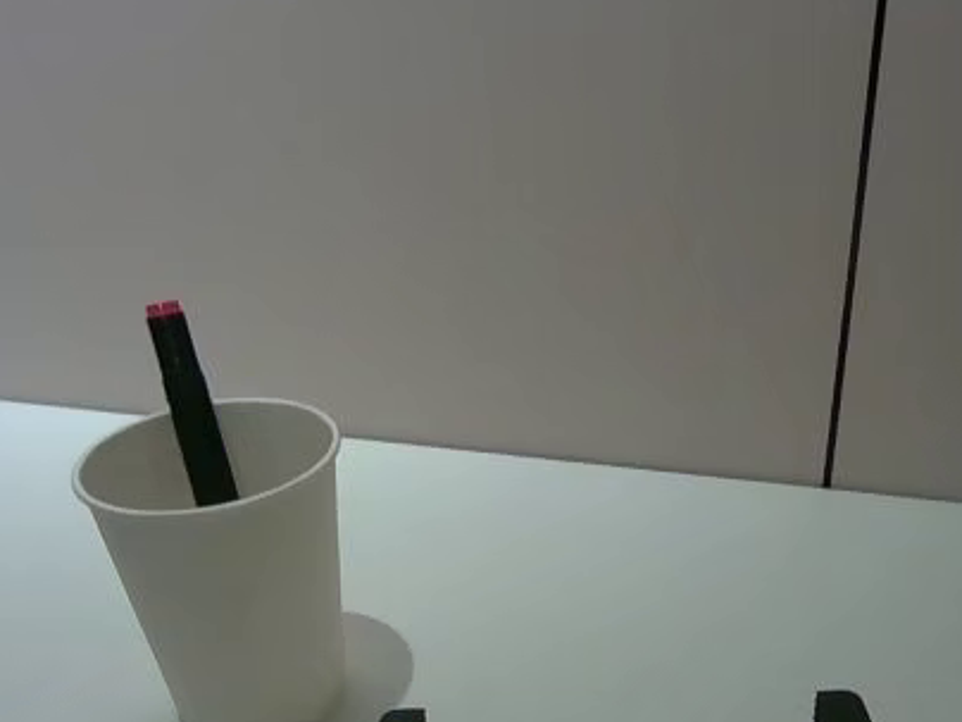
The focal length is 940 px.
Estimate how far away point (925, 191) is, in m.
0.44
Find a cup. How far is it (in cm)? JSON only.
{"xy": [225, 573], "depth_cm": 30.8}
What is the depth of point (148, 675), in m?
0.40
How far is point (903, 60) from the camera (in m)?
0.41
